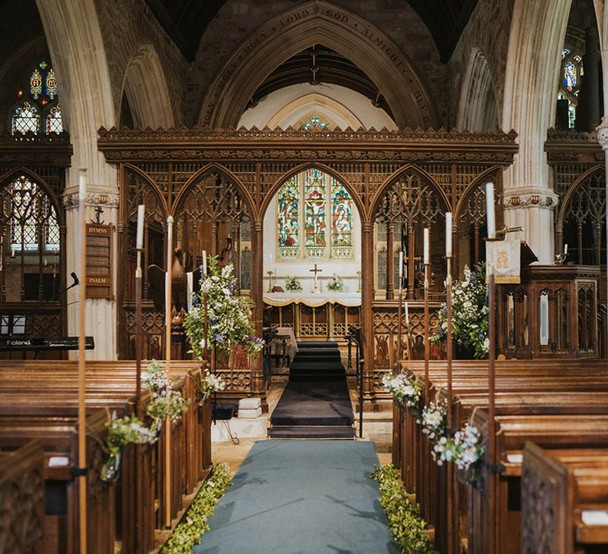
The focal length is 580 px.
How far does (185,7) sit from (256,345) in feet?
25.4

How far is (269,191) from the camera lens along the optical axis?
7675 millimetres

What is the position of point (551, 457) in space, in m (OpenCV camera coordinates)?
(0.83, 0.61, 1.95)

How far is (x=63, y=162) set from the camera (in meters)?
7.79

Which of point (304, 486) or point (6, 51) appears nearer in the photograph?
point (304, 486)

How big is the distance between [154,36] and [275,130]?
3879 millimetres

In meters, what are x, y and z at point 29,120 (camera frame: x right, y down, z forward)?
(-5.69, -3.25, 11.98)

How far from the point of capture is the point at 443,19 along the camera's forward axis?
1120 cm

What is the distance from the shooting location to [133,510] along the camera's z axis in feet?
9.89

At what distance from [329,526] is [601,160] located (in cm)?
634

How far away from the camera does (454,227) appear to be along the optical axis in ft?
24.7

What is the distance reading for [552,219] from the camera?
301 inches

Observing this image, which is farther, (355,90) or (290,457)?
(355,90)

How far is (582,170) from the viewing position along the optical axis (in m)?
7.82

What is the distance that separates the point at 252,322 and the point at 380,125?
37.1 ft

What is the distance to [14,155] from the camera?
308 inches

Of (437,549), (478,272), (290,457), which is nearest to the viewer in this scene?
(437,549)

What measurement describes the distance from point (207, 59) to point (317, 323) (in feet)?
20.1

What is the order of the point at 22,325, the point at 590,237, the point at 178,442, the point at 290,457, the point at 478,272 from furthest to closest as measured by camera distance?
the point at 590,237 > the point at 22,325 > the point at 478,272 > the point at 290,457 > the point at 178,442

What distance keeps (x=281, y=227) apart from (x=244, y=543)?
47.2ft

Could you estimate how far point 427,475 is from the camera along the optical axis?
12.0 ft

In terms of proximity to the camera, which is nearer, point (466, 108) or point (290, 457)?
point (290, 457)

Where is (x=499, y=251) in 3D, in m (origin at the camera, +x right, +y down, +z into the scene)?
(1.87, -0.25, 5.54)
